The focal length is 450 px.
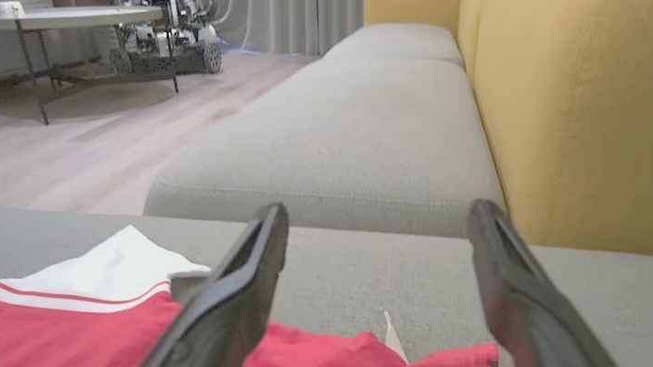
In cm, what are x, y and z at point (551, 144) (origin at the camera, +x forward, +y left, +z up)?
(53.1, -27.6, 4.8)

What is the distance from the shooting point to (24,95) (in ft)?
8.71

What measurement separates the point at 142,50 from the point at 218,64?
18.83 inches

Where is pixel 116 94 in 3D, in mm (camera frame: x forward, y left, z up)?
(2625, 1157, 493)

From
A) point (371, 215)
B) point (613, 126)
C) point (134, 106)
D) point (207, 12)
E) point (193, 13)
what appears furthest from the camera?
point (207, 12)

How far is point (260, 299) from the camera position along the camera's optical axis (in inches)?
3.58

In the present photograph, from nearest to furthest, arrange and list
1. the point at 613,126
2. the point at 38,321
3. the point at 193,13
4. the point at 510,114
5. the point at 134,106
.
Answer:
the point at 38,321, the point at 613,126, the point at 510,114, the point at 134,106, the point at 193,13

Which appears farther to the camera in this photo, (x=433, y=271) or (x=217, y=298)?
(x=433, y=271)

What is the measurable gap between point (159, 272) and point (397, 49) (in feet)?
4.95

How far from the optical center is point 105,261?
1.417 ft

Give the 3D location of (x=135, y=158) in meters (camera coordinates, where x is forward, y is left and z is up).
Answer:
(1.734, 0.697, 0.093)

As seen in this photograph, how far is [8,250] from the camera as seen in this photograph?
46.4cm

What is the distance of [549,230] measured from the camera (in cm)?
56.2

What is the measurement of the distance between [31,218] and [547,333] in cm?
58.5

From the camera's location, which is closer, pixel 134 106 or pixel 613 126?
pixel 613 126

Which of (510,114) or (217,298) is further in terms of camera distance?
(510,114)

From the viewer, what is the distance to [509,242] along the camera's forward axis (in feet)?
0.30

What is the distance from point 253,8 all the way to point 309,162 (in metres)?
3.51

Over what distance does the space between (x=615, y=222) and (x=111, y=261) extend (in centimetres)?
55.4

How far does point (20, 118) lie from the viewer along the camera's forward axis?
2.25m

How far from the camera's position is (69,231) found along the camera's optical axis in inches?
19.68

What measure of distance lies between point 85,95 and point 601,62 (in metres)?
2.74

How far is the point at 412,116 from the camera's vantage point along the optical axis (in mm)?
869
